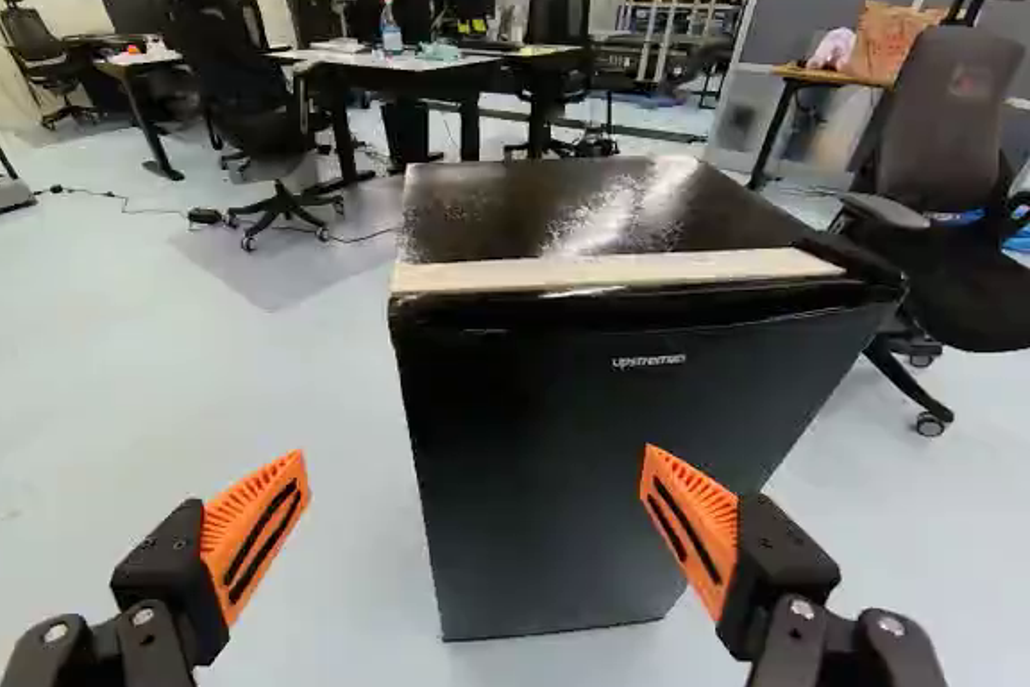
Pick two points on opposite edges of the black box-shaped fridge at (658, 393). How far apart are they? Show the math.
Physical size ≈ 45.8 cm
Edge pixels: (404, 403), (833, 387)
Size in pixels = sqrt((833 - 404)^2 + (403 - 387)^2) = 429 px
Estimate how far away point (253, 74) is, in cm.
170.1
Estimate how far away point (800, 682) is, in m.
0.089
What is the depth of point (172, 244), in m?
2.416
